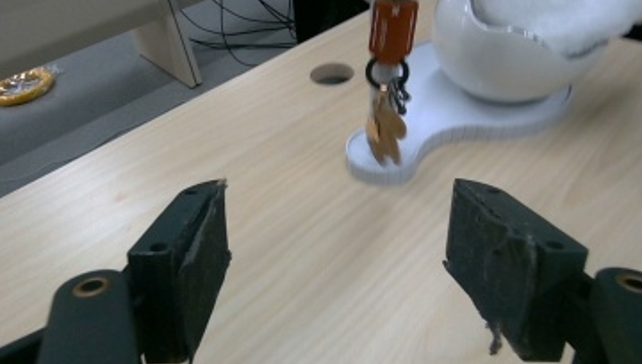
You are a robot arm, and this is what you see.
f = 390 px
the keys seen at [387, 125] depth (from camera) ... 11.0 inches.
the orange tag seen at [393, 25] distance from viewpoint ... 8.9 inches.
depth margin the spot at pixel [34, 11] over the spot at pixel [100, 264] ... 33.0 inches.
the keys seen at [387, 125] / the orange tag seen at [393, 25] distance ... 2.9 inches.
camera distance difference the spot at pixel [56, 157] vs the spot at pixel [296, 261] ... 42.6 inches.
